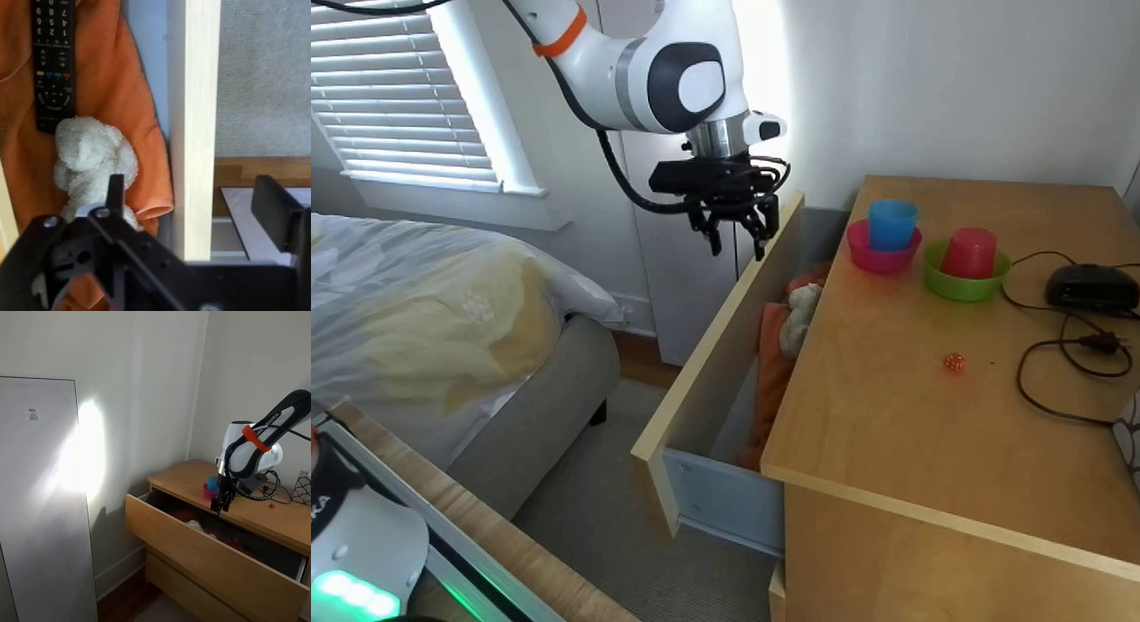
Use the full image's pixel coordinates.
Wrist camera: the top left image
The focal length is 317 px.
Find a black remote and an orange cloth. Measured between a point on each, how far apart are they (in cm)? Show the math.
Black remote: at (53, 65), depth ≈ 37.7 cm
Orange cloth: at (127, 87), depth ≈ 40.1 cm
Difference across the image ≈ 9.0 cm
Depth difference = 40.1 - 37.7 = 2.4 cm
Straight-line distance = √(difference across the image² + depth difference²) = √(9.0² + 2.4²) = 9.3 cm
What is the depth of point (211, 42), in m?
0.228
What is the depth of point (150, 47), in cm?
39.6
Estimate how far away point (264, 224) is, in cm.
15.2
